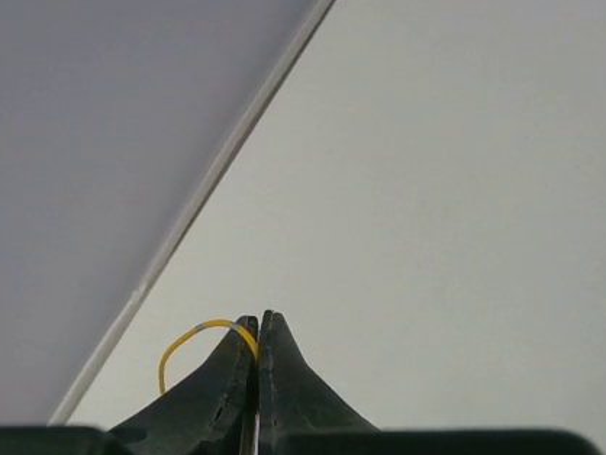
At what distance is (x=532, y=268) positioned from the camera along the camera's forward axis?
32.9 centimetres

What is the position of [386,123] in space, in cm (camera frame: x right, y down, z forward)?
(6.7, -8.3, 46.8)

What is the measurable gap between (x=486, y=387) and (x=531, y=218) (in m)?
0.10

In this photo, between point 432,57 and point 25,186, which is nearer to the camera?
point 432,57

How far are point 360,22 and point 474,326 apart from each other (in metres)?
0.33

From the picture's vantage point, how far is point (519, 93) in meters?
0.39

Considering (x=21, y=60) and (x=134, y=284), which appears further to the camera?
(x=134, y=284)

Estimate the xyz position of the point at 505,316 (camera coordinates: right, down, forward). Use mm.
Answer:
(115, 51, 329)

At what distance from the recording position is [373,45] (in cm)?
52.2

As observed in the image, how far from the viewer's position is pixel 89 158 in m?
0.59

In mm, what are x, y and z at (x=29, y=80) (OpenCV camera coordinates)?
(-255, -137, 528)

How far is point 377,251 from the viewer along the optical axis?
0.42 metres

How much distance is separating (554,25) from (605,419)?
253mm

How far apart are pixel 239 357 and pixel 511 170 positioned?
0.981 ft

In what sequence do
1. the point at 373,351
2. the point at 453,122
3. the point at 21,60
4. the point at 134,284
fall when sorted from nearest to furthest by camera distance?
the point at 373,351 → the point at 453,122 → the point at 21,60 → the point at 134,284

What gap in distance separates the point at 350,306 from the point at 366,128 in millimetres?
155

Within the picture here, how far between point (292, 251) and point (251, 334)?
0.36 meters

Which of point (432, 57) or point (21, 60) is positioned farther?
point (21, 60)

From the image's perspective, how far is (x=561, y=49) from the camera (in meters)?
0.38

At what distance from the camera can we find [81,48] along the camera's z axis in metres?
0.54

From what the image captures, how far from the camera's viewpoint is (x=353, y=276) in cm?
42.8

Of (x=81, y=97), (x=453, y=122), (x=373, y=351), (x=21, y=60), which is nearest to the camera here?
(x=373, y=351)

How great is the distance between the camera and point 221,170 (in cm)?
64.1
